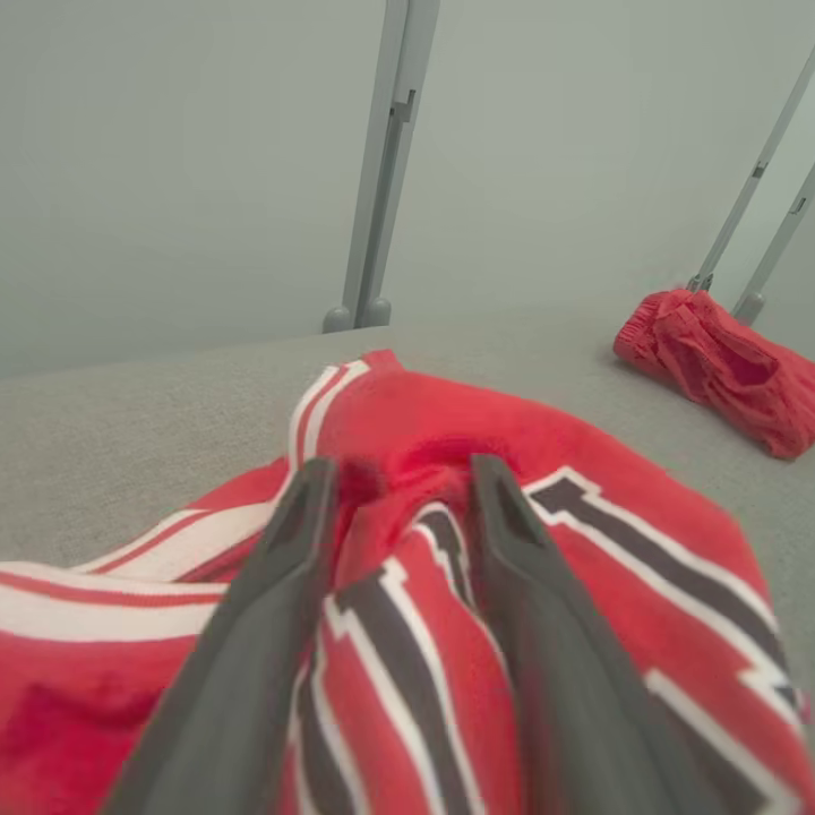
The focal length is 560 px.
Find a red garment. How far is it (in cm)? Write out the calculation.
Pixel: (781, 397)
Opposite edges: (712, 406), (757, 333)
Size in pixels = √((757 − 712)² + (406 − 333)²) = 86 px
True size ≈ 5.7 cm
Distance = focal length × true size ÷ size in pixels = 560 × 5.7 ÷ 86 = 37.1 cm
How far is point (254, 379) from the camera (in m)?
0.312
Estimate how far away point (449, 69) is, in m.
0.626
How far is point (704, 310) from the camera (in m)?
0.391
